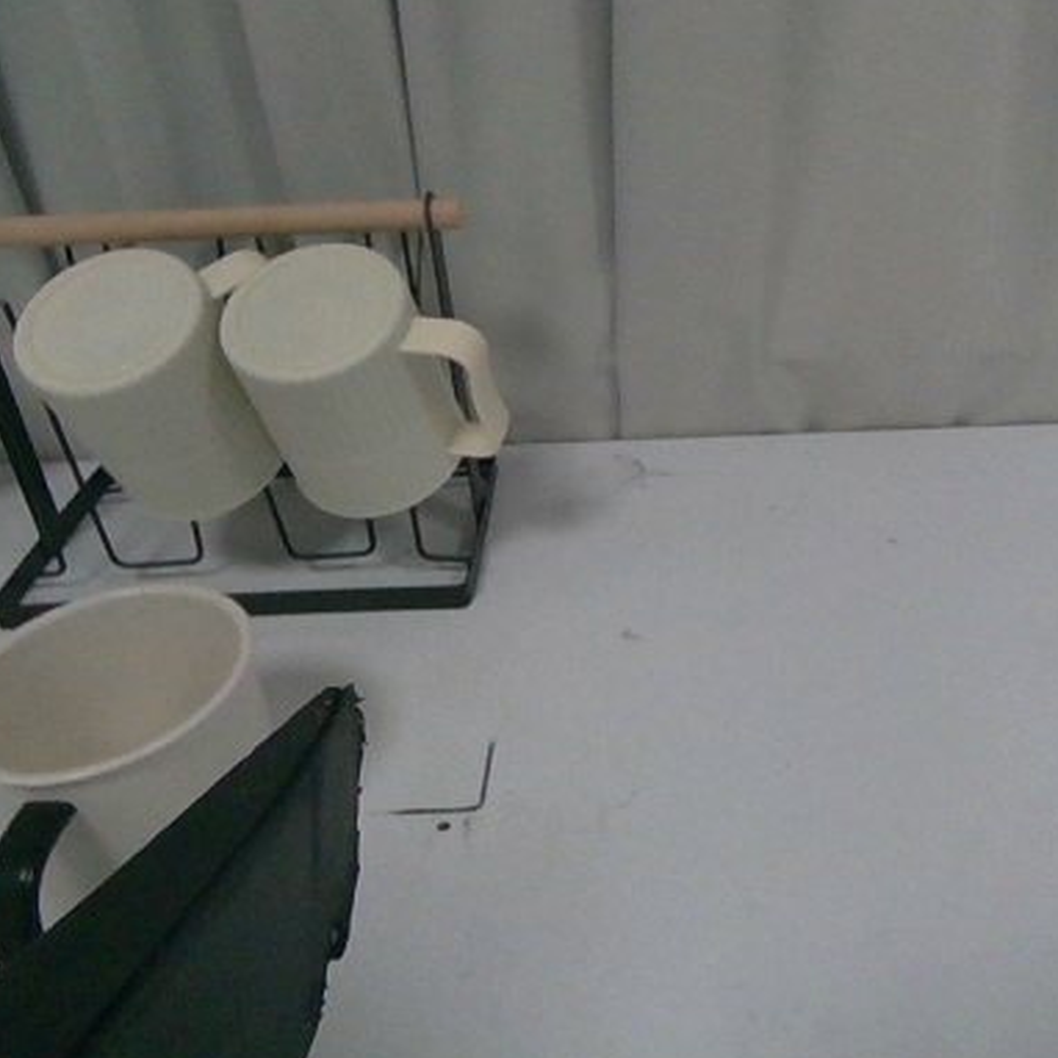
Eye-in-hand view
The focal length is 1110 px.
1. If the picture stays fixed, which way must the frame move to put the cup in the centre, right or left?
left
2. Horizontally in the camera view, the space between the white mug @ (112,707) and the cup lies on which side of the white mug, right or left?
right
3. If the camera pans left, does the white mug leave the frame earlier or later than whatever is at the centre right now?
later
